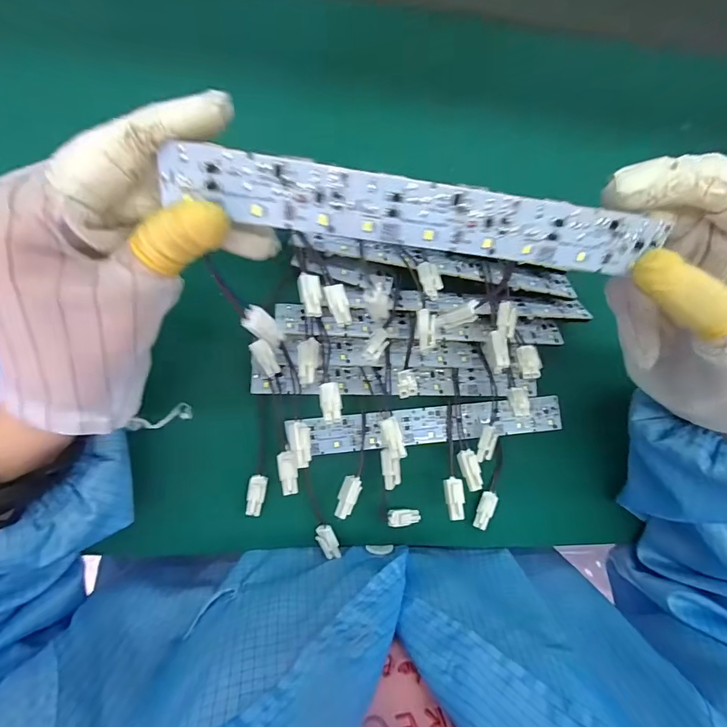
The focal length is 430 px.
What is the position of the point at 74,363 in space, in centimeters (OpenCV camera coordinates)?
(-10.6, 0.0, 15.8)

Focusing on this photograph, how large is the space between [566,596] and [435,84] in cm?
40.5

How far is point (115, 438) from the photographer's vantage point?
22.5 centimetres

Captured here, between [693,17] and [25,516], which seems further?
[693,17]

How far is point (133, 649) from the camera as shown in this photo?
0.797ft

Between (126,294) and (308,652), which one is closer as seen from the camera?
(126,294)

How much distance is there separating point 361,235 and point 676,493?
0.244 metres

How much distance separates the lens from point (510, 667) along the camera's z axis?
20.5 centimetres

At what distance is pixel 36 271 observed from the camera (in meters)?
0.141

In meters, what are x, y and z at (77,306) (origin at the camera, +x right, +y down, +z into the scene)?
(-0.098, -0.020, 0.148)

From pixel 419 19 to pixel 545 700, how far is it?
0.446m

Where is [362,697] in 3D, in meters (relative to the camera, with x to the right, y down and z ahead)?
(0.000, 0.142, 0.183)

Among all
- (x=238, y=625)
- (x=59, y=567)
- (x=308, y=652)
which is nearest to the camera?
(x=308, y=652)

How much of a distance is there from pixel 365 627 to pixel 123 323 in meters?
0.179

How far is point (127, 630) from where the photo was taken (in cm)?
24.9

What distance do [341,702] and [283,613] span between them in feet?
0.219

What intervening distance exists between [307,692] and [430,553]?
0.149 m

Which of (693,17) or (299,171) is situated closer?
(299,171)

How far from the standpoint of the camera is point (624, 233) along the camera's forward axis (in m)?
0.170

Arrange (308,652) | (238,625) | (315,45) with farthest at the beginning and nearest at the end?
1. (315,45)
2. (238,625)
3. (308,652)

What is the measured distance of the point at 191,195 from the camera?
0.491ft

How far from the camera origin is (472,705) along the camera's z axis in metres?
0.191

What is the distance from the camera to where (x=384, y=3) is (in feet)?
1.101
